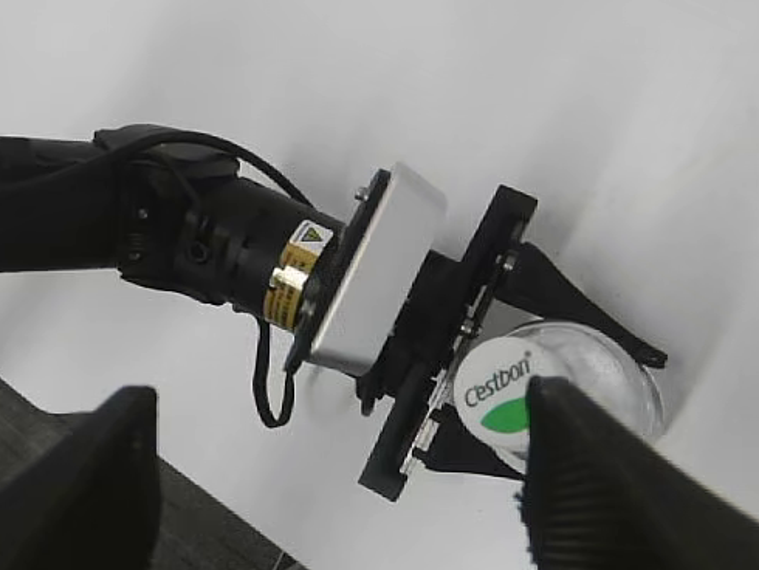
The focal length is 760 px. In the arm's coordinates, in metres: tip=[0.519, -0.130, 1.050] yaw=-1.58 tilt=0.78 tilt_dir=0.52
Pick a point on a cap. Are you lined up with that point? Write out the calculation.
Cap: pixel (504, 395)
Where the gripper would land if it went straight down: (505, 445)
Gap right in the picture ≈ 0.001 m
Gap up in the picture ≈ 0.014 m
Picture right, in the arm's axes = (cos(yaw), sin(yaw)) = (cos(-1.58), sin(-1.58)) = (-0.009, -1.000)
Picture up, in the arm's axes = (-sin(yaw), cos(yaw)) = (1.000, -0.009)
Move = gap right · picture right + gap up · picture up = 0.001 · (-0.009, -1.000) + 0.014 · (1.000, -0.009) = (0.014, -0.001) m
New position = tip + move = (0.519, -0.130) + (0.014, -0.001) = (0.533, -0.131) m
Distance to move = √(0.014² + (-0.001)²) = 0.014 m
Lined up (within 0.02 m)? 0.014 < 0.02, so yes
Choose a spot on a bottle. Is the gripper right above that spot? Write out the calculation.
Bottle: pixel (609, 381)
Where the gripper would land if it went straight down: (505, 445)
Gap right in the picture ≈ 0.023 m
Gap up in the picture ≈ 0.022 m
Picture right, in the arm's axes = (cos(yaw), sin(yaw)) = (cos(-1.58), sin(-1.58)) = (-0.009, -1.000)
Picture up, in the arm's axes = (-sin(yaw), cos(yaw)) = (1.000, -0.009)
Move = gap right · picture right + gap up · picture up = 0.023 · (-0.009, -1.000) + 0.022 · (1.000, -0.009) = (0.022, -0.023) m
New position = tip + move = (0.519, -0.130) + (0.022, -0.023) = (0.541, -0.153) m
Distance to move = √(0.022² + (-0.023)²) = 0.032 m
Lined up (within 0.02 m)? 0.032 ≥ 0.02, so no
